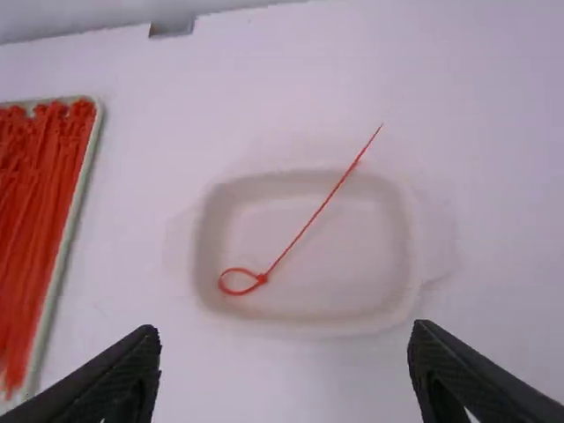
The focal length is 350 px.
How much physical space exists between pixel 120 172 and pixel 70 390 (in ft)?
1.233

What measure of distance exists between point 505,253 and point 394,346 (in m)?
0.123

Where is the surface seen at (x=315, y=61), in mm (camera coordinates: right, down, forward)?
(36, -176, 394)

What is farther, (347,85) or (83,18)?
(83,18)

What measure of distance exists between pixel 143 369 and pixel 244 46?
41.8 centimetres

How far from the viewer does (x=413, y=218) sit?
0.900ft

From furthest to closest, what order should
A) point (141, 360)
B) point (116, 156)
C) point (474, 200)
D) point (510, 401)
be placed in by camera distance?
point (116, 156)
point (474, 200)
point (141, 360)
point (510, 401)

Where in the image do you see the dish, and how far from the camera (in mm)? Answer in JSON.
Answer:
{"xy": [308, 320], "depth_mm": 292}

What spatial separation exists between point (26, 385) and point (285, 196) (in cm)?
30.9

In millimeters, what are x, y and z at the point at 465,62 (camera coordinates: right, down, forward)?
(190, -159, 356)

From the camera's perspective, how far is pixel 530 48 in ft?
1.137

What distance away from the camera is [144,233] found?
0.364 metres

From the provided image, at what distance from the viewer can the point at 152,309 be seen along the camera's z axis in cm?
33.5

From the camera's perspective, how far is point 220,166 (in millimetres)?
373

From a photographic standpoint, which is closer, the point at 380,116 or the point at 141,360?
the point at 141,360

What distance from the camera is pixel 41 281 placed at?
358 millimetres

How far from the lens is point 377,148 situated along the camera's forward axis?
1.126 feet

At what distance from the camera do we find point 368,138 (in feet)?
1.145
